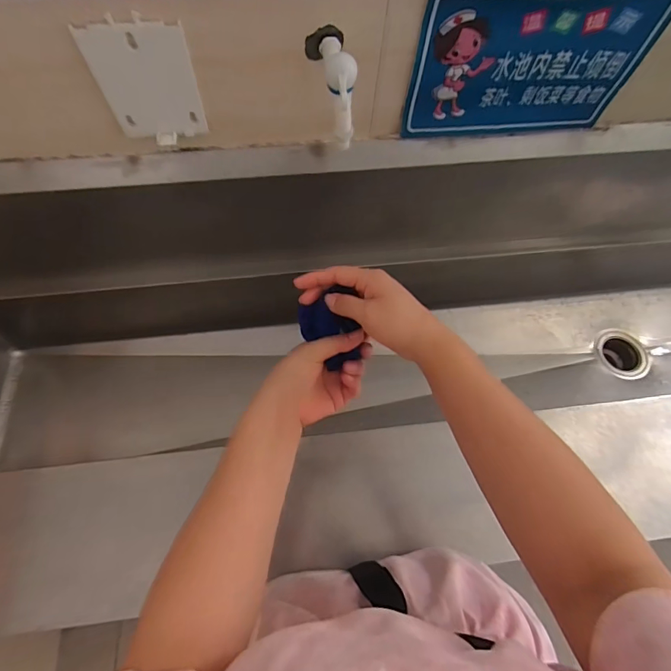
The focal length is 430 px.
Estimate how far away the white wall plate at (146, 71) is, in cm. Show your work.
Edges: (132, 11), (173, 146)
Real span ≈ 17.0 cm
Span in the image = √((173 − 132)² + (146 − 11)²) = 141 px
Distance from the camera = focal length × real span ÷ span in the image = 430 × 17.0 ÷ 141 = 51.8 cm
